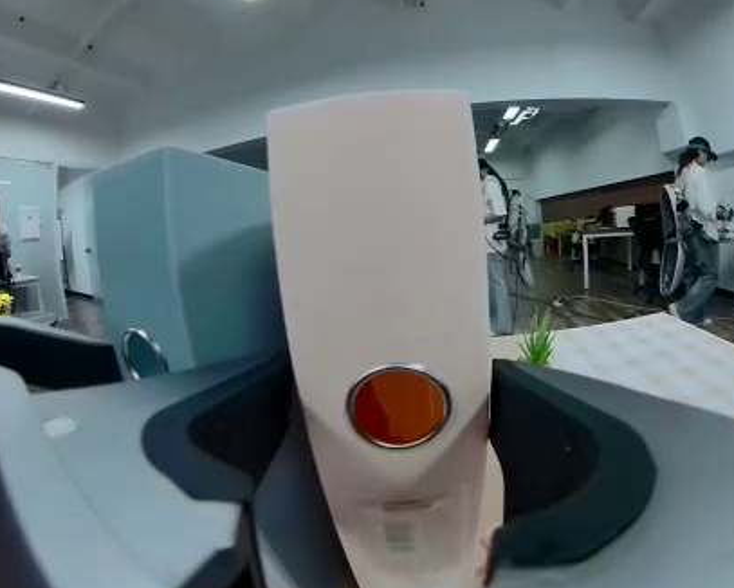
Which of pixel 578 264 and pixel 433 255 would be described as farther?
pixel 578 264

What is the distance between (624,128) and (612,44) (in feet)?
4.702

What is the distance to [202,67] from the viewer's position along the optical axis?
8.417 feet

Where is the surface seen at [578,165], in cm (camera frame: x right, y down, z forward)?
(380.6, -213.8, 367.7)

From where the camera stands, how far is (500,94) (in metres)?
1.883

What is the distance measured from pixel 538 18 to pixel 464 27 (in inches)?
31.87

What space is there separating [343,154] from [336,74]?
10.161 ft

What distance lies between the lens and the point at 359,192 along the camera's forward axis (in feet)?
0.229

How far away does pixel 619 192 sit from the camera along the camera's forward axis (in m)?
2.889

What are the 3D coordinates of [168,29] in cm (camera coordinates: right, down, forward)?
(-255.7, -296.4, 192.5)

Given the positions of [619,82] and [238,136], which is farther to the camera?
[238,136]

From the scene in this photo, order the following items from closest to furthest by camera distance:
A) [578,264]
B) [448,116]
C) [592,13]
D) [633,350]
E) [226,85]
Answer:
[448,116], [633,350], [592,13], [226,85], [578,264]

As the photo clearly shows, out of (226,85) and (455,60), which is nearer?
(455,60)

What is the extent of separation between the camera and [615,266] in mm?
3510

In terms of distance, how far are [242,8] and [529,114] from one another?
437.3 cm

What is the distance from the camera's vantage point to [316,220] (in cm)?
7.3

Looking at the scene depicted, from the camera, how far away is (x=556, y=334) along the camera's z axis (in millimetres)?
541

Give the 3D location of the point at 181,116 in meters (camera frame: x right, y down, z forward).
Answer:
(-2.668, -2.284, 2.881)

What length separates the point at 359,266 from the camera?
0.245ft

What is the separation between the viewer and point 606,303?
2.297 m

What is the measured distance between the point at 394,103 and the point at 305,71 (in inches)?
129.26

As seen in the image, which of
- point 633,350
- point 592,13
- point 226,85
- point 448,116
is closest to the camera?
point 448,116

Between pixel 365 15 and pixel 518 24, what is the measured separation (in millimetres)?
1637
